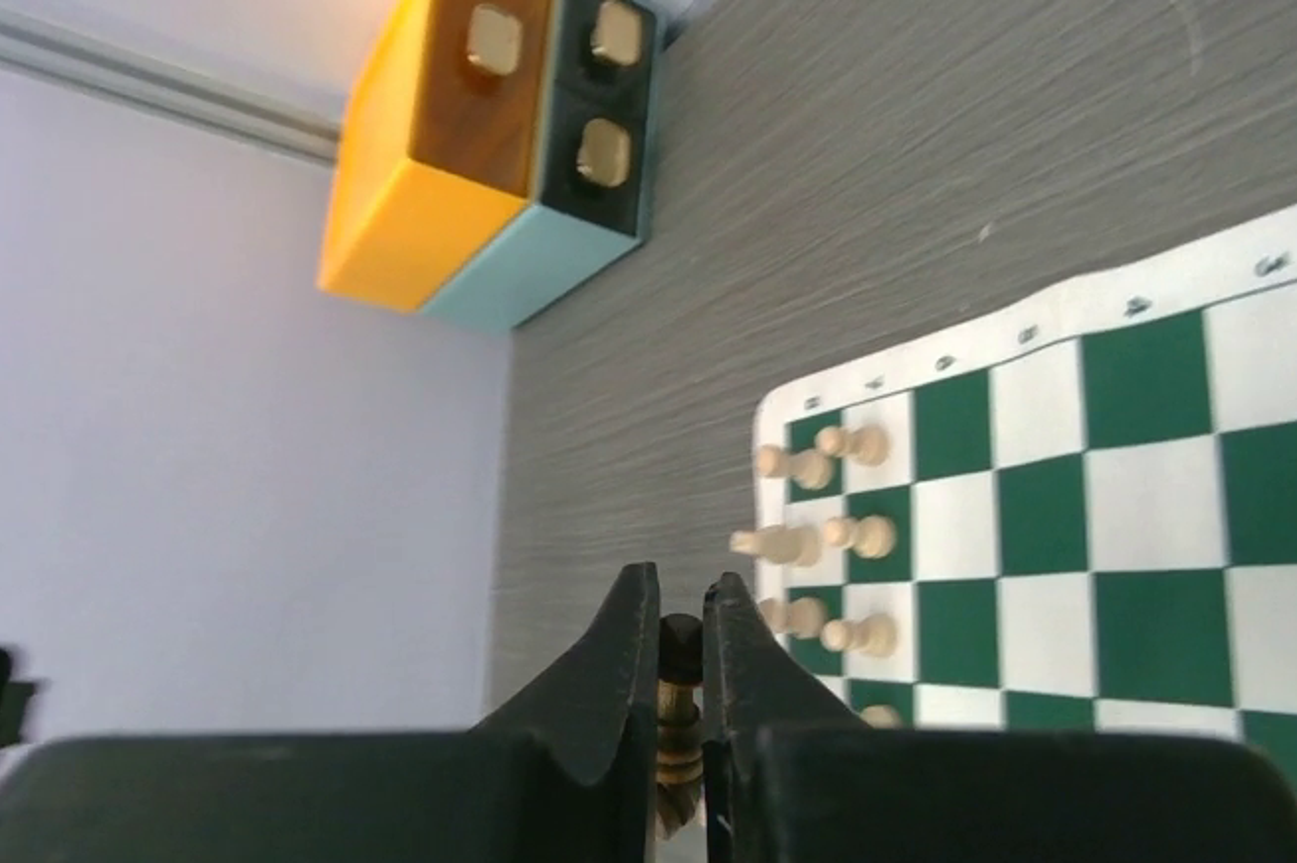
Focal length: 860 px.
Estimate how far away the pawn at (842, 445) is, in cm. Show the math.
Real size ≈ 2.9 cm
Opposite edges: (816, 445), (888, 445)
Size in the image = 888 - 816 = 72 px
Distance from the camera = focal length · real size / size in the image = 860 · 2.9 / 72 = 34.6 cm
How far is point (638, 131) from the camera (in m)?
0.526
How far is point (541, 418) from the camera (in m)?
0.637
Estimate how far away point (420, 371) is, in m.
0.725
